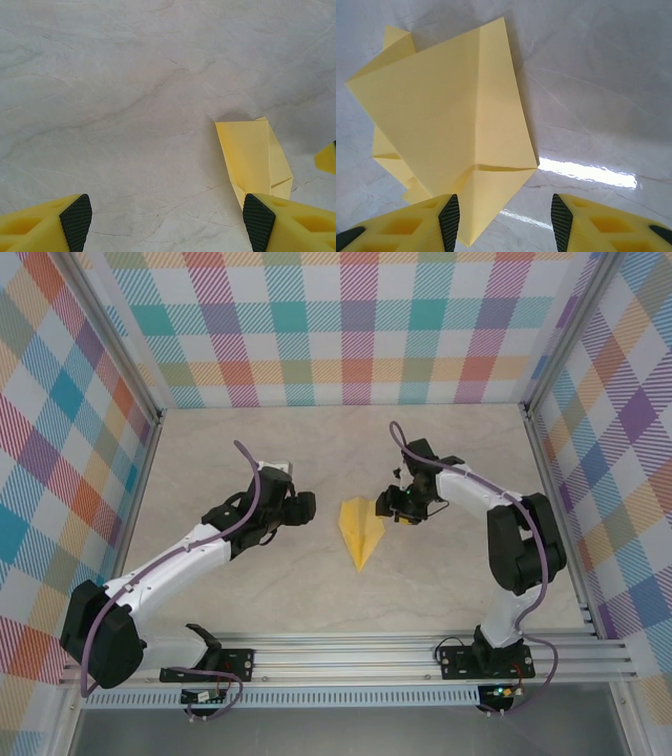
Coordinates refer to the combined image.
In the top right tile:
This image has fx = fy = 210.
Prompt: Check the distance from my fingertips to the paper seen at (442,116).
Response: 69mm

